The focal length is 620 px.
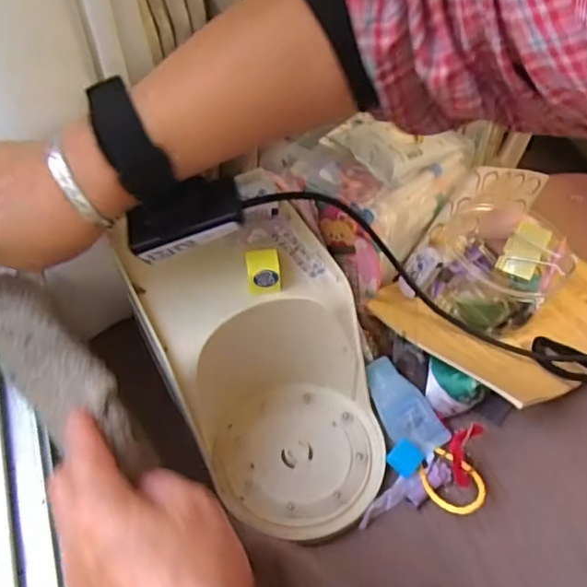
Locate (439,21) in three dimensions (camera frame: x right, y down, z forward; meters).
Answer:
(0.063, -0.118, 0.273)

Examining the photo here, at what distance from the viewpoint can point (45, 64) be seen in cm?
34.7

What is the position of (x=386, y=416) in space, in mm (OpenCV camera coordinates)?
(68, 89, 444)

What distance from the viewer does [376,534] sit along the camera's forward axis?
40.9cm

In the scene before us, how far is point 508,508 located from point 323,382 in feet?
0.512

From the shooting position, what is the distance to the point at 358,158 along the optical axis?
0.472 m

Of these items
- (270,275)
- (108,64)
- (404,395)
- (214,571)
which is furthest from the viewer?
(404,395)

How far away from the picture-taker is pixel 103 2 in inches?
13.10

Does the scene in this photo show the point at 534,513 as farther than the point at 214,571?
Yes

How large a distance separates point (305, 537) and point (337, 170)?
10.60 inches

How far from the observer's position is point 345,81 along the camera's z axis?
30.7cm

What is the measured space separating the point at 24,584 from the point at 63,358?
0.120m

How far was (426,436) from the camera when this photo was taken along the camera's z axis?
1.436ft

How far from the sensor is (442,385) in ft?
1.465

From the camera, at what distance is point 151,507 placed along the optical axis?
9.45 inches

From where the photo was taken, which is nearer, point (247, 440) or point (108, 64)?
point (108, 64)

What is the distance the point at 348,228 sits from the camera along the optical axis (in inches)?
17.99

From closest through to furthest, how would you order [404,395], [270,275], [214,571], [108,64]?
[214,571] → [108,64] → [270,275] → [404,395]

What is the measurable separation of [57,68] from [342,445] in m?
0.304

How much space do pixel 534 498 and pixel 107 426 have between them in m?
0.301

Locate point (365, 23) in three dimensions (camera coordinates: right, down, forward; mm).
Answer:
(33, -122, 285)

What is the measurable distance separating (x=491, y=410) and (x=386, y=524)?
118 millimetres
